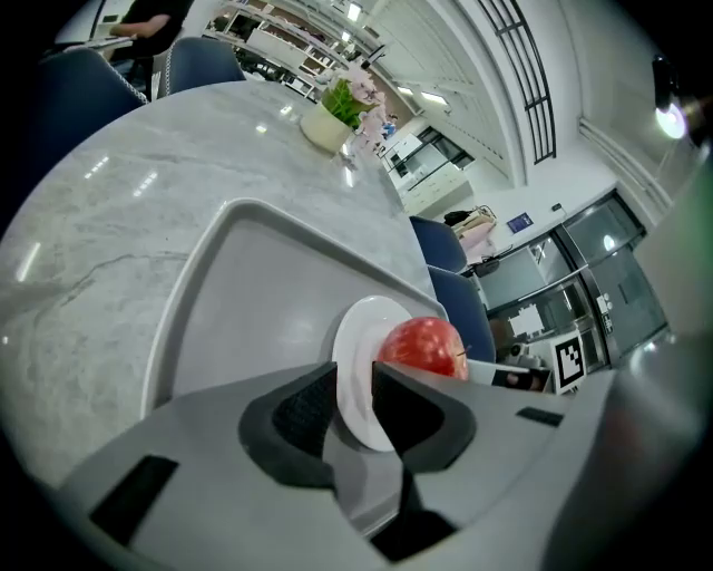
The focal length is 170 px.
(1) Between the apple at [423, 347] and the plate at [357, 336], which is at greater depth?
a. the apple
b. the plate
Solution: b.
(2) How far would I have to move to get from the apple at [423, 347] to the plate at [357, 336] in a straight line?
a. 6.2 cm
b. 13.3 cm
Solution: a.
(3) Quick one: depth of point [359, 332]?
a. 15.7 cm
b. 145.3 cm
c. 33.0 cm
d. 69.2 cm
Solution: a.
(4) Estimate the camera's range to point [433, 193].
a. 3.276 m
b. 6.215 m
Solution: a.
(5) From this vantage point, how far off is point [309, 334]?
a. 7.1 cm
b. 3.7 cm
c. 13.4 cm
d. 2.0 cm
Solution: c.
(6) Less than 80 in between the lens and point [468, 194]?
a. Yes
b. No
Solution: b.
